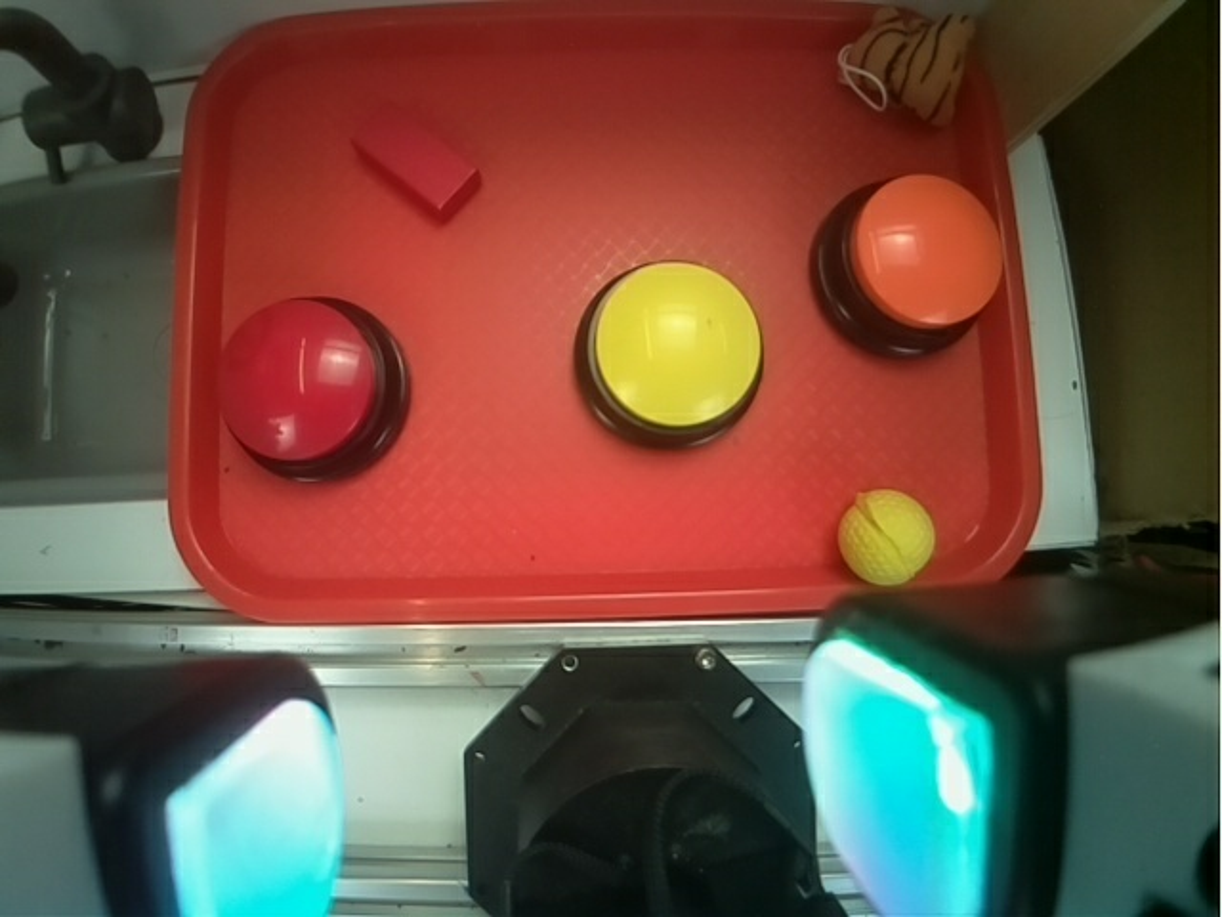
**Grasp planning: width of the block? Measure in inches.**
1.3

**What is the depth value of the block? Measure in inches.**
11.6

